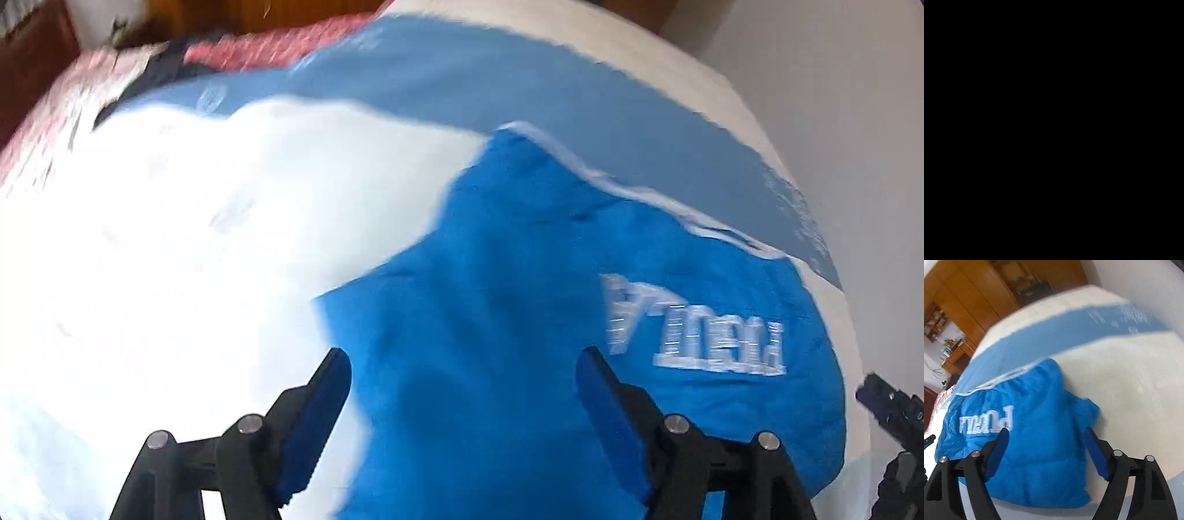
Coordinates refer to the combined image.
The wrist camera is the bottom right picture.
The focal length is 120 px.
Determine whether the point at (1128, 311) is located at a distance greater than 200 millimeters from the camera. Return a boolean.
true

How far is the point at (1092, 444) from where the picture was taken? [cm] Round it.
9 centimeters

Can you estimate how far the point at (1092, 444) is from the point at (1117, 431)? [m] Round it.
0.11 meters

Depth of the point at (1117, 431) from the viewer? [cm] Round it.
17 centimeters

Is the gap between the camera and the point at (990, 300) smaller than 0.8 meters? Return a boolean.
false

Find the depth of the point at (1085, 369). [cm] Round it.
26 centimeters

